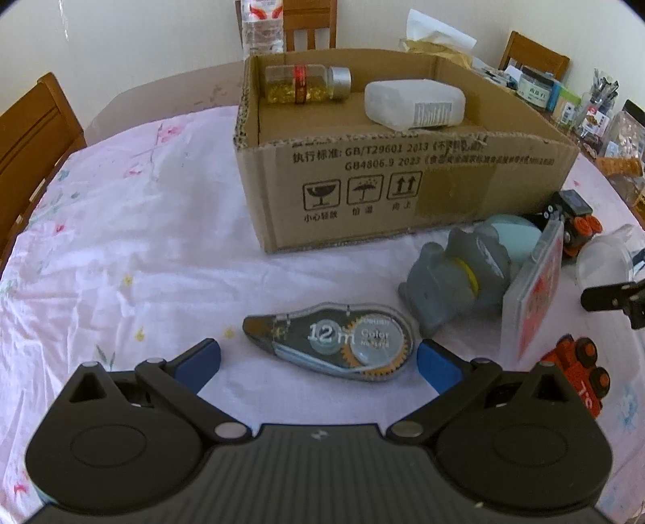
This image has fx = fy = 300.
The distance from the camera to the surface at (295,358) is six inches.
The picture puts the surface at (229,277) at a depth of seven inches.
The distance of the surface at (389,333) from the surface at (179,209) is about seven inches.
